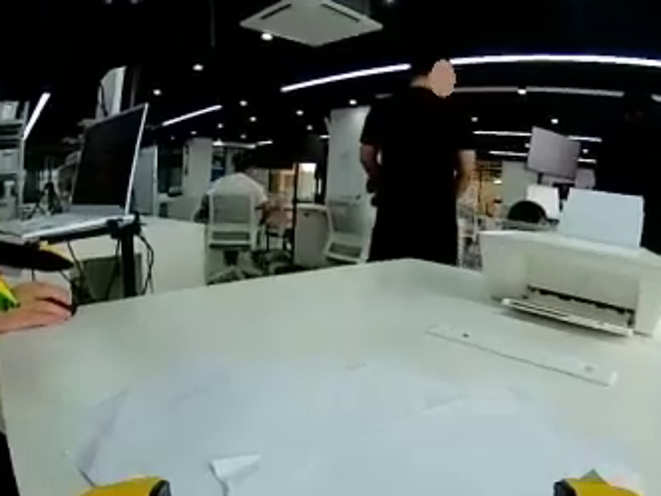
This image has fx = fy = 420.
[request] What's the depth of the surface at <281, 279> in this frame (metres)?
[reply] Close to 0.925 m.
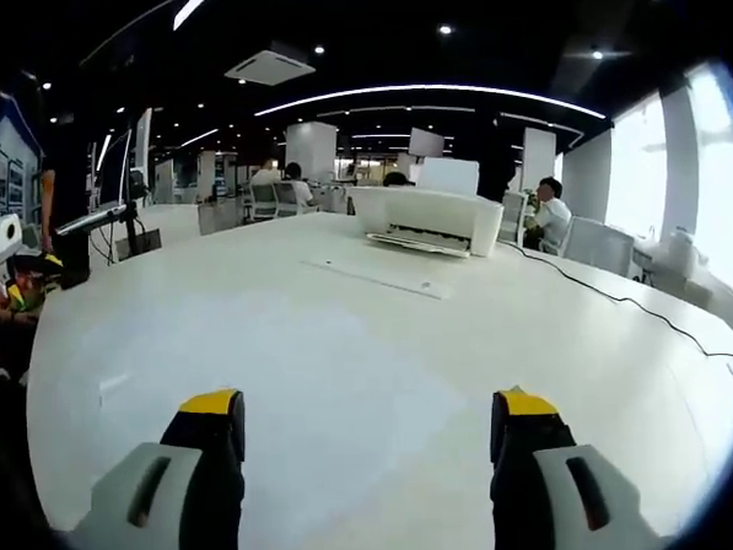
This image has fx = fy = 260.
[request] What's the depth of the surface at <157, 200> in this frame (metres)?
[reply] Close to 2.832 m.
